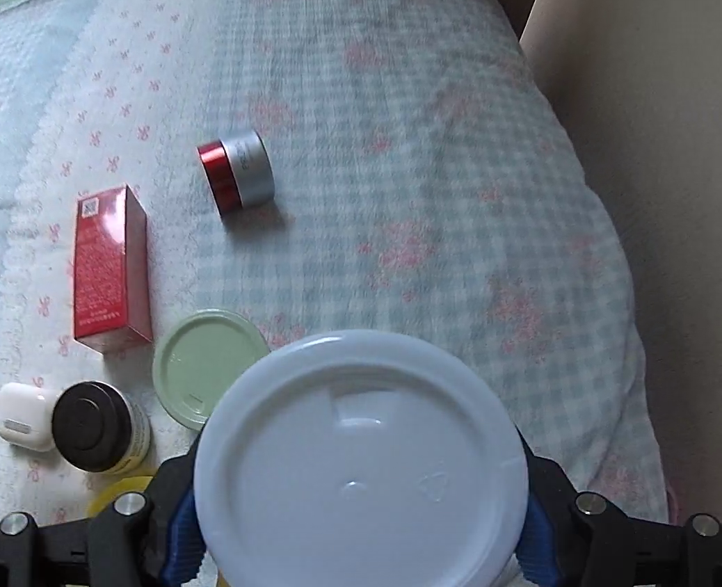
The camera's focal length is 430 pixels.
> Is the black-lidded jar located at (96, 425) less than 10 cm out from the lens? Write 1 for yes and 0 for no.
0
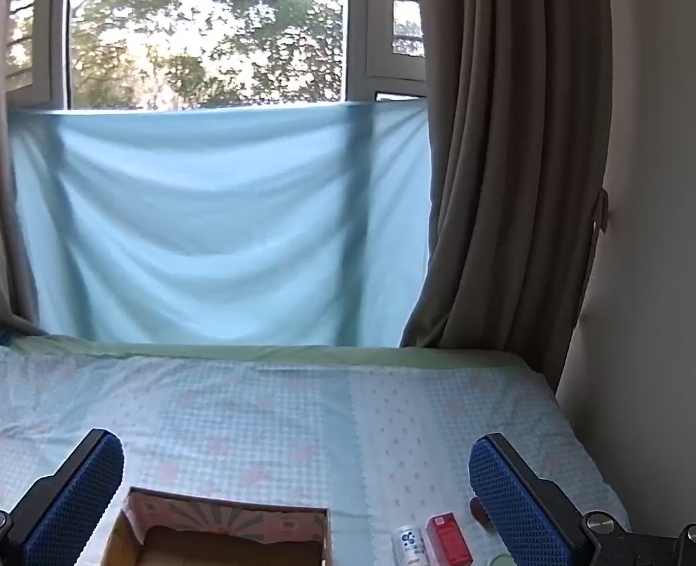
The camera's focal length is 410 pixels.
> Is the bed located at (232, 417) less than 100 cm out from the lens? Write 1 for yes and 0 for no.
1
